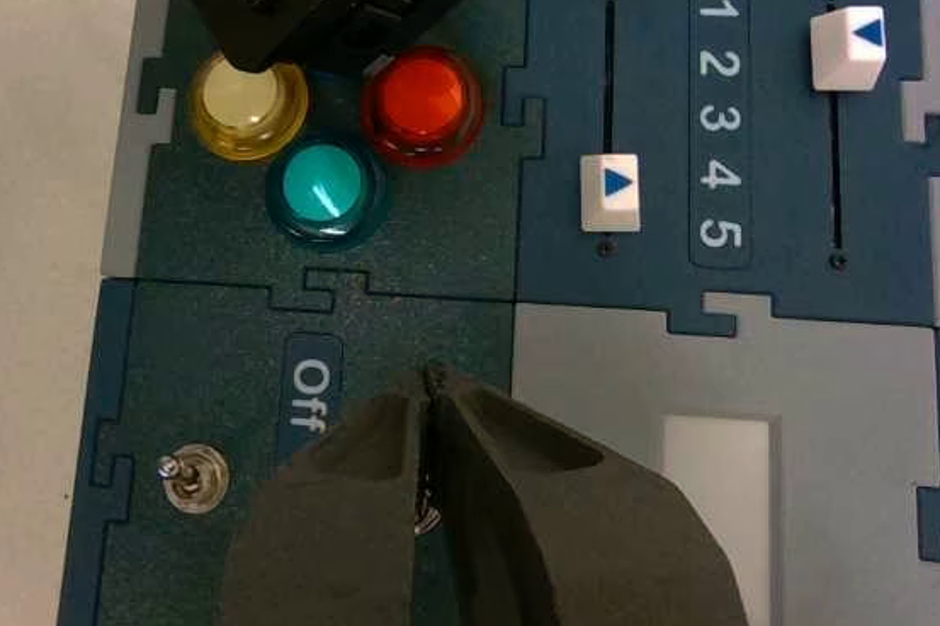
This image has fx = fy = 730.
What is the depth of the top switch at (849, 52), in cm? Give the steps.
Physical size ≈ 1.9 cm
Opposite edges: (849, 7), (849, 91)
Size in pixels = 91 - 7 = 84 px
Depth = focal length · physical size / size in pixels = 730 · 1.9 / 84 = 16.5 cm
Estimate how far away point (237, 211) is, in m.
0.189
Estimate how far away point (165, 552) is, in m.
0.177
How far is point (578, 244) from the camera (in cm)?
17.9
